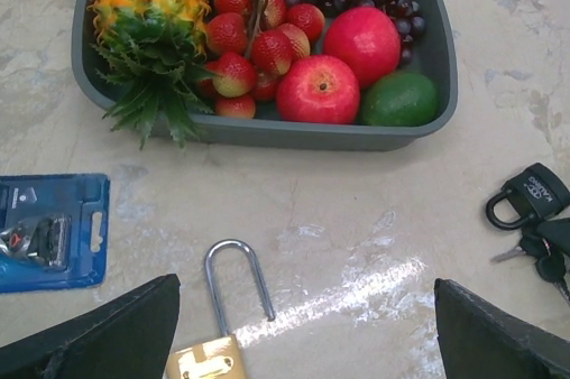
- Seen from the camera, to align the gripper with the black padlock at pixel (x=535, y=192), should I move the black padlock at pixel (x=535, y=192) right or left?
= left
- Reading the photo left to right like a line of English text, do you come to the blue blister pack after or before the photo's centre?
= before
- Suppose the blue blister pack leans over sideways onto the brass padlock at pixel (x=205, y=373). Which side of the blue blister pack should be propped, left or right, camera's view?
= right
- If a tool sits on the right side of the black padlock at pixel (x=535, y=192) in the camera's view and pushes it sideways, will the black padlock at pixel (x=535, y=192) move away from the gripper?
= no
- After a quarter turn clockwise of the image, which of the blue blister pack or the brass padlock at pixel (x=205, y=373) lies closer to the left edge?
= the brass padlock
